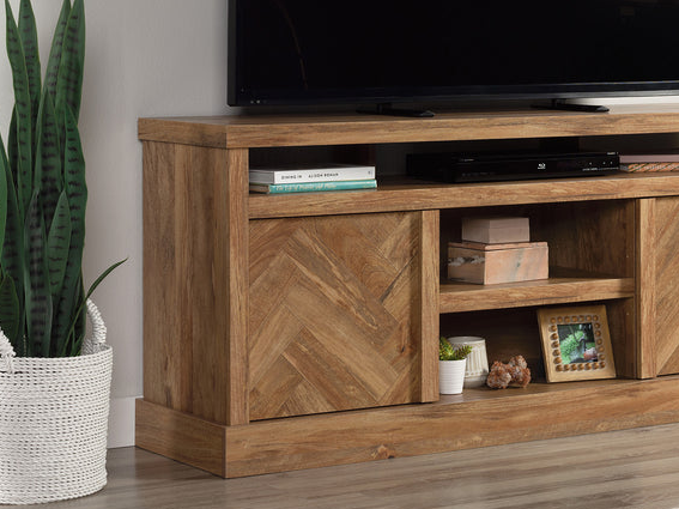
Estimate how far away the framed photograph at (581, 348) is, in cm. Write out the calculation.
Opposite edges: (541, 343), (611, 343)
Real span: about 16.2 cm
Span in pixels = 611 - 541 = 70 px
Focal length: about 1510 px
Depth = focal length * real span / span in pixels = 1510 * 16.2 / 70 = 349.5 cm
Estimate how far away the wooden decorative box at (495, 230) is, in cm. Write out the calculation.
Opposite edges: (461, 231), (529, 230)
Real span: about 15.6 cm
Span in pixels = sqrt((529 - 461)^2 + (231 - 230)^2) = 68 px
Depth = focal length * real span / span in pixels = 1510 * 15.6 / 68 = 346.4 cm
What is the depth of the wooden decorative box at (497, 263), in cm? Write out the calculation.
Opposite edges: (447, 263), (548, 263)
Real span: about 23.0 cm
Span in pixels = 548 - 447 = 101 px
Depth = focal length * real span / span in pixels = 1510 * 23.0 / 101 = 343.9 cm
